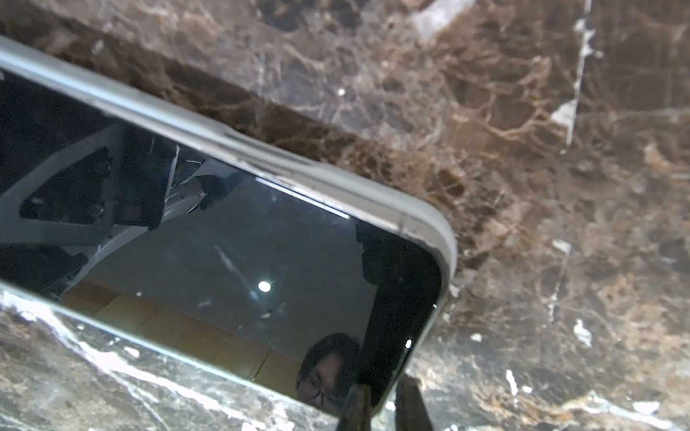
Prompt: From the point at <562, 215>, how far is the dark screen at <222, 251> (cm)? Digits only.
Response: 8.9

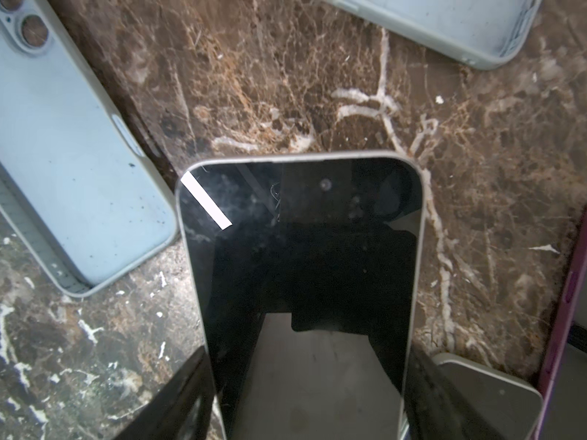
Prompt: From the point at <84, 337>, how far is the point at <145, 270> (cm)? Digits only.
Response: 5.4

